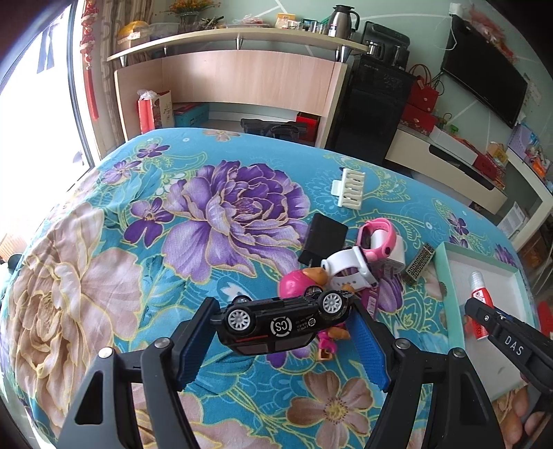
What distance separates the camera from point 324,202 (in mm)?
285

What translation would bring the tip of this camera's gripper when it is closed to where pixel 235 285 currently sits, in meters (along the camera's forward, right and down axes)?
(0.062, -0.042, 0.004)

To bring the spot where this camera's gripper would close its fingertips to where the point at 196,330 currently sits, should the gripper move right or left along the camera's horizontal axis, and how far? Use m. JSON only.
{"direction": "left", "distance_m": 0.036}

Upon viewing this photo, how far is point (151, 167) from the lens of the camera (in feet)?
0.944

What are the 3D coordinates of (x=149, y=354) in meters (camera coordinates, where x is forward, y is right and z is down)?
(0.061, -0.049, 0.042)

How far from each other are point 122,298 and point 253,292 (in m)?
0.133

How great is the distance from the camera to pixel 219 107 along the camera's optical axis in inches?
54.35

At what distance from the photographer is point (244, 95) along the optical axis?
44.89 inches

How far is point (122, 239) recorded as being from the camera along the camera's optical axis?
199 millimetres

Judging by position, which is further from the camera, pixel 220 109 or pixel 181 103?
pixel 220 109

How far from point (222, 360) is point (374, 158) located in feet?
4.407

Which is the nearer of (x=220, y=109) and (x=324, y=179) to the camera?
(x=324, y=179)

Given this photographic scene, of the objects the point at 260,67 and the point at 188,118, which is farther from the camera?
the point at 188,118

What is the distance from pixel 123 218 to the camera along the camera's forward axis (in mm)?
211

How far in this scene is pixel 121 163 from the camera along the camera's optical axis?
0.942 ft

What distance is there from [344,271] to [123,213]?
263mm

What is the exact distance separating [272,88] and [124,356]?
4.750 feet

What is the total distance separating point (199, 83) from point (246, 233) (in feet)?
4.842

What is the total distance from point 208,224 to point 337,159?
0.260 metres

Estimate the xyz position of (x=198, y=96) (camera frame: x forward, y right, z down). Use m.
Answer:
(1.155, -0.584, -1.043)

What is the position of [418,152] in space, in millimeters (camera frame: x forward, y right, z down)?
(1054, 877, -584)

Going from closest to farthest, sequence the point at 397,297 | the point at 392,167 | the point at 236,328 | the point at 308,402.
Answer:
the point at 236,328, the point at 308,402, the point at 397,297, the point at 392,167

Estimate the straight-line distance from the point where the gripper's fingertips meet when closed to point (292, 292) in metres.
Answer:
0.035

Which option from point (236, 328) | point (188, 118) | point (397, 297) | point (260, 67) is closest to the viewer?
point (236, 328)

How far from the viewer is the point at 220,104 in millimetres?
1363

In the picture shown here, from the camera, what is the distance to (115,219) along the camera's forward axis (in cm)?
20.7

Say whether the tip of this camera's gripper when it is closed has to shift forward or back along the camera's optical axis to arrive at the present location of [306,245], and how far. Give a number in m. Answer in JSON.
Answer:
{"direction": "forward", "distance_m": 0.075}
